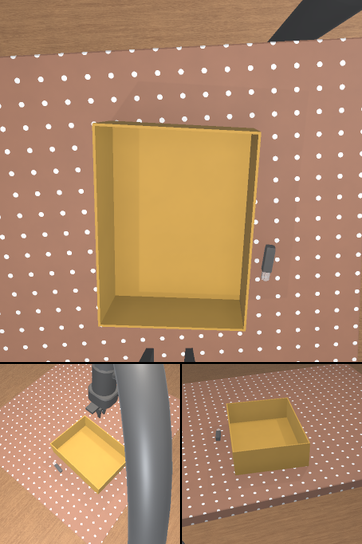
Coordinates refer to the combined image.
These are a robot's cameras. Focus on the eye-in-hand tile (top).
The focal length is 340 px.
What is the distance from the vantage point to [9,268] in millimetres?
559

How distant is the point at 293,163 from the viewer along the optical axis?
48.2 centimetres

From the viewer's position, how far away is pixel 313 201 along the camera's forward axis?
49.1 cm

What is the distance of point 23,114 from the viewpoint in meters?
0.504

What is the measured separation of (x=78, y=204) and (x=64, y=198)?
0.022 meters

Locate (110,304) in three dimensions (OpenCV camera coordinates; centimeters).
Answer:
(-10.4, 18.6, 52.4)

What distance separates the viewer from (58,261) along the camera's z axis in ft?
1.801

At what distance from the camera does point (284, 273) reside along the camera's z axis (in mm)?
520

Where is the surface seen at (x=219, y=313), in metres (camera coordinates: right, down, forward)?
(0.057, 0.198, 0.498)

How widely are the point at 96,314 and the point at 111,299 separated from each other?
6.0cm

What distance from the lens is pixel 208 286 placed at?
1.748 feet

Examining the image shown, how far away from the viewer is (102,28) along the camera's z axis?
128.2 centimetres

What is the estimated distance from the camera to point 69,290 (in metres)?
0.558

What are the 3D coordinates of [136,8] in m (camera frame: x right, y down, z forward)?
(-0.156, -0.627, 1.256)

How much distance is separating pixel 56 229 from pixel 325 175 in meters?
0.414
